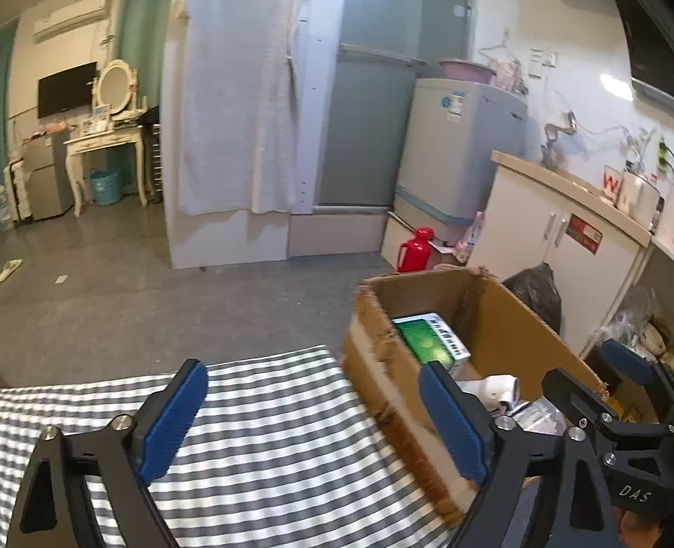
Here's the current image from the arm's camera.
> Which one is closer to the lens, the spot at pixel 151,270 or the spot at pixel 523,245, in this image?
the spot at pixel 523,245
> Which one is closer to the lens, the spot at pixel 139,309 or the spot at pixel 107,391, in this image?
the spot at pixel 107,391
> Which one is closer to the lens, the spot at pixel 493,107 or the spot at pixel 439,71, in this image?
the spot at pixel 493,107
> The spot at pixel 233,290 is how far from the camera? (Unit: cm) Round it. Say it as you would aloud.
one hundred twenty-six centimetres
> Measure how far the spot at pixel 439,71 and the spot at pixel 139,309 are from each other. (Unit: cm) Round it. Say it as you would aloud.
one hundred ninety-eight centimetres
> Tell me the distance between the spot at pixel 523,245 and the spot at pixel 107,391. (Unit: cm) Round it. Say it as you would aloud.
one hundred twenty-six centimetres
